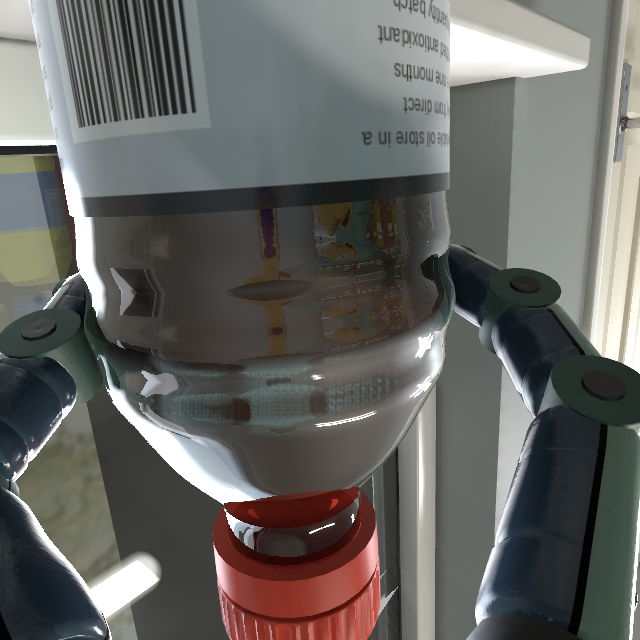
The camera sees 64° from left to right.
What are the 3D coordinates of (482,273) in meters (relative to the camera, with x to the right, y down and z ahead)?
(0.026, -0.007, 0.082)

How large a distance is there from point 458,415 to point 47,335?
0.636 metres

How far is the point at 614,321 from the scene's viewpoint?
1.059 metres

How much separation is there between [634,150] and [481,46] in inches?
31.07

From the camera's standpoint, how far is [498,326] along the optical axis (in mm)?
76

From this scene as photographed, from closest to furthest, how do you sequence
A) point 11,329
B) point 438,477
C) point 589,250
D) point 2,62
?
1. point 11,329
2. point 2,62
3. point 438,477
4. point 589,250

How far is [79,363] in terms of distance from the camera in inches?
2.92

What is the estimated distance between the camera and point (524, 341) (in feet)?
0.230

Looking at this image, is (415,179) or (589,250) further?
(589,250)

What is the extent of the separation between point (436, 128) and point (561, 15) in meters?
0.653

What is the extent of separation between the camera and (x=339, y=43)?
0.053m

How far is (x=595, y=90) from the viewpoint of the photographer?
2.326 ft

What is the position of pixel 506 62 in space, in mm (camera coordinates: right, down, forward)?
(155, -215, 425)

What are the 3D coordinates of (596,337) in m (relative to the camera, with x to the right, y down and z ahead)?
(0.511, 0.032, 0.942)

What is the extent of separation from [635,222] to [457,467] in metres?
0.761

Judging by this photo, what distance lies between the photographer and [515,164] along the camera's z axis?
539 millimetres

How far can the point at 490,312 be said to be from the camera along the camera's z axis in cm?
7.9

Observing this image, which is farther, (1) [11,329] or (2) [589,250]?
(2) [589,250]

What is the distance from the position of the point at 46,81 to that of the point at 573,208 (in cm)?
76.9

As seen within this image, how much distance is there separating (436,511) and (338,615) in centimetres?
69.3

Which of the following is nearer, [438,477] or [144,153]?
[144,153]

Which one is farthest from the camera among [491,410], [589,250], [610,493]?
[589,250]

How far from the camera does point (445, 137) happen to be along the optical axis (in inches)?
2.71
